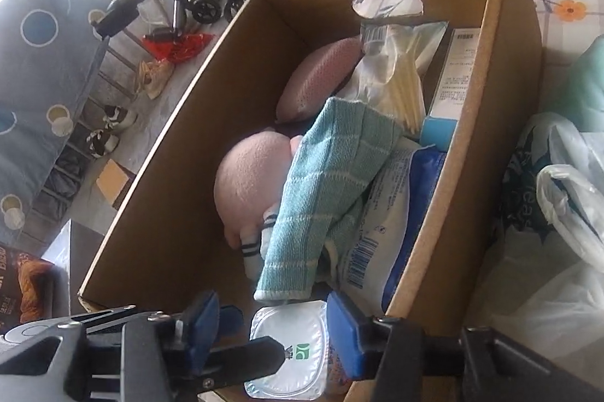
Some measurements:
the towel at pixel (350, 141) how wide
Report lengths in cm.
Roughly 5.7 cm
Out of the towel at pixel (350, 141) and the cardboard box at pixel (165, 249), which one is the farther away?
The cardboard box
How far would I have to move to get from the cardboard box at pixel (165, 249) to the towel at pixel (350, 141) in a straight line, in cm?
Roughly 21.7 cm
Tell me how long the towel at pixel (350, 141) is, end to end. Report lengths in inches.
Roughly 6.1 in
